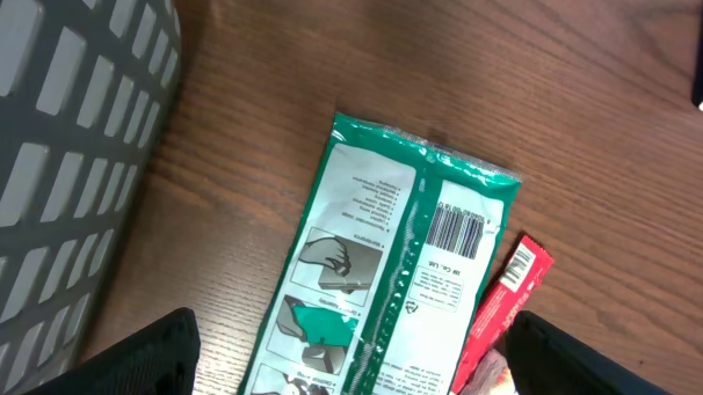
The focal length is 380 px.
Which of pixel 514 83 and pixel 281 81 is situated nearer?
pixel 281 81

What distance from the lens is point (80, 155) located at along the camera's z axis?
0.14 m

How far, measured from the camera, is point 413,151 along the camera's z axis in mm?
262

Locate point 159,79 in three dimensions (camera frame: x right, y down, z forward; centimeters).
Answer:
(-10.0, -6.2, 19.5)

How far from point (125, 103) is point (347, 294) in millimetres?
165

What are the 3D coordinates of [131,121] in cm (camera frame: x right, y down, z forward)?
(-10.3, -3.6, 17.5)

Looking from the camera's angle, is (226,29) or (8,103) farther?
(226,29)

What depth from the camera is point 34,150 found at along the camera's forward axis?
4.38 inches

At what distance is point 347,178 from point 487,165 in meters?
0.10

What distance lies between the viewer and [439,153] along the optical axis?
26.4 centimetres

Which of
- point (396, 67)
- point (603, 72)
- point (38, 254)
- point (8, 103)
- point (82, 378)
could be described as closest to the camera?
point (82, 378)

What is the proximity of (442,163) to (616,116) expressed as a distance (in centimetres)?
15.9

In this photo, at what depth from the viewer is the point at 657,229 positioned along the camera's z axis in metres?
0.30

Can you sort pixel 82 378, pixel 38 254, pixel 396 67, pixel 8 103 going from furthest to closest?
pixel 396 67 > pixel 38 254 > pixel 8 103 > pixel 82 378

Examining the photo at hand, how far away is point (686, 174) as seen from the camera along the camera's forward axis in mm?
306

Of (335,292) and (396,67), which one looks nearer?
(335,292)

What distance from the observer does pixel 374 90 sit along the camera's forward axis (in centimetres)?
27.3

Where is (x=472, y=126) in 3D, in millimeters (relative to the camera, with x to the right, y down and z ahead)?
(91, -53, 283)

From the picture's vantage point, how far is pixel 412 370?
25.0 cm

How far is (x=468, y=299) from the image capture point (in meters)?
0.26

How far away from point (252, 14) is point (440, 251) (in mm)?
211

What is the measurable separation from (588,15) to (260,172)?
286 millimetres

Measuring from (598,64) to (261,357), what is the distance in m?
0.34
